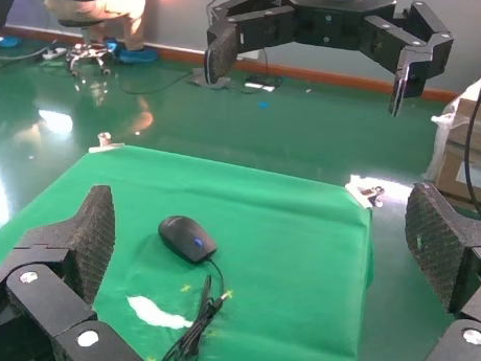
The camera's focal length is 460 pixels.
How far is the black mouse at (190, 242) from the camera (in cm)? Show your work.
Physical span: about 9.5 cm
Edge pixels: (166, 218), (206, 258)
Apparent span = sqrt((206 - 166)^2 + (258 - 218)^2) = 57 px
Distance = focal length * physical span / apparent span = 460 * 9.5 / 57 = 76.7 cm
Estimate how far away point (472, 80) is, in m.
2.58
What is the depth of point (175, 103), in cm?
285.5
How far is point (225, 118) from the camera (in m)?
2.69
